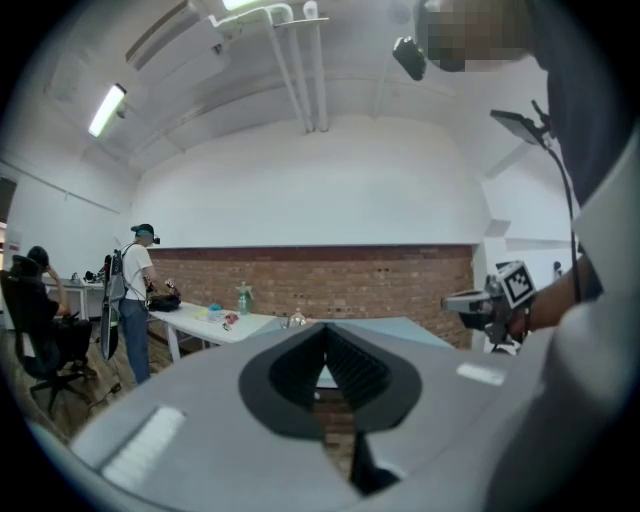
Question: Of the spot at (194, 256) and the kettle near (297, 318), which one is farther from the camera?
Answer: The spot at (194, 256), by depth.

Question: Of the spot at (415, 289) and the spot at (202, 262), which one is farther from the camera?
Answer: The spot at (202, 262), by depth.

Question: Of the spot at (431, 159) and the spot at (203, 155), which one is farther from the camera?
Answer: The spot at (203, 155), by depth.

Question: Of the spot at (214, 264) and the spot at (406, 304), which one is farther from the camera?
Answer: The spot at (214, 264), by depth.

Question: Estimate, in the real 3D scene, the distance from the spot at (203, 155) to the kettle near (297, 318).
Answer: Looks like 2.35 m.

